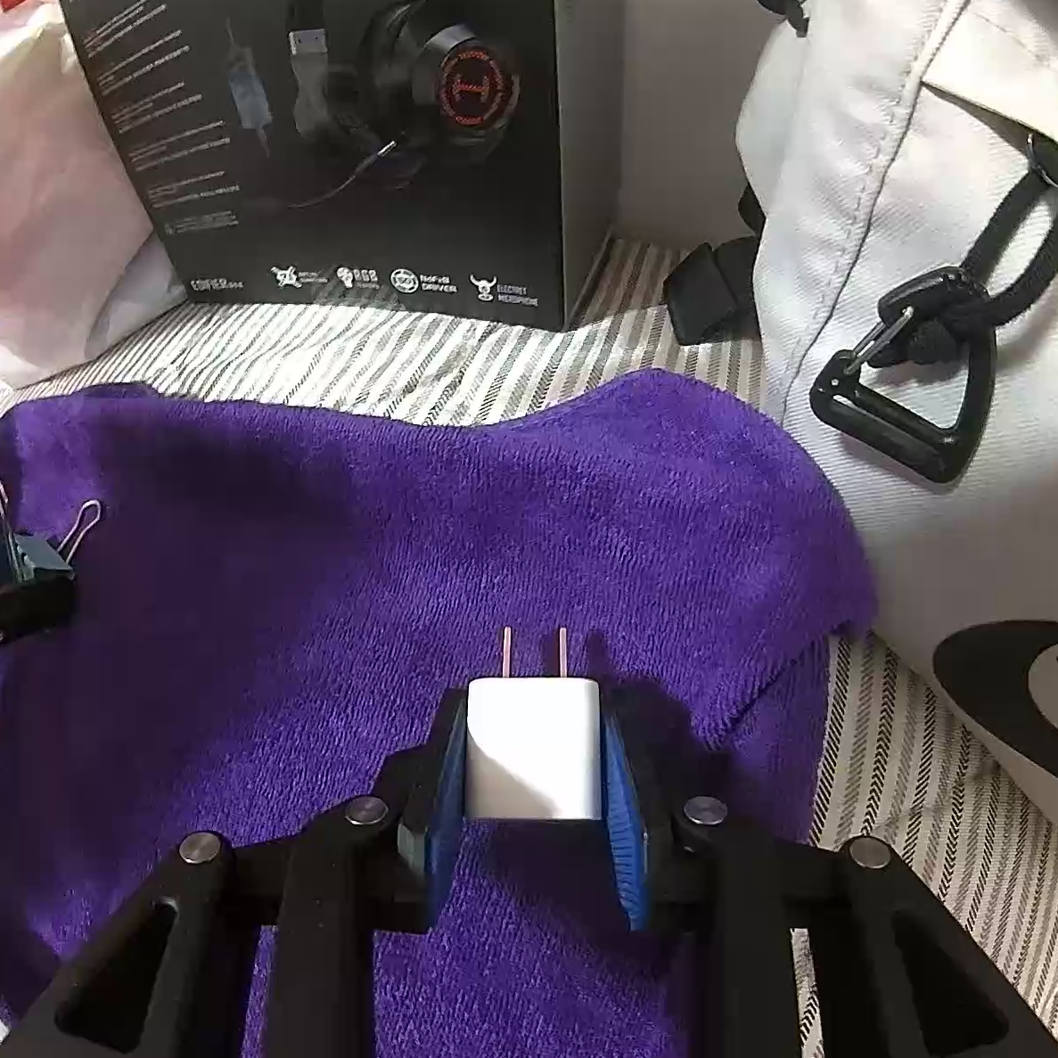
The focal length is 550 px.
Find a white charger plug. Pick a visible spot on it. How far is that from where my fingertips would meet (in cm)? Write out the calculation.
Where the fingertips would meet: pixel (539, 718), depth: about 12.9 cm
White charger plug: pixel (536, 734), depth: about 10.2 cm
Ahead = object depth - fingertip depth = 10.2 - 12.9 = -2.7 cm
Right of the fingertips: about -0.1 cm
Down from the fingertips: about -0.4 cm
Total distance = sqrt(ahead^2 + right^2 + down^2) = sqrt((-2.7)^2 + (-0.1)^2 + (-0.4)^2) = 2.7 cm
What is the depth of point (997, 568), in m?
0.078
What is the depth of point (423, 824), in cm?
7.1
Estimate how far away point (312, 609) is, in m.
0.143
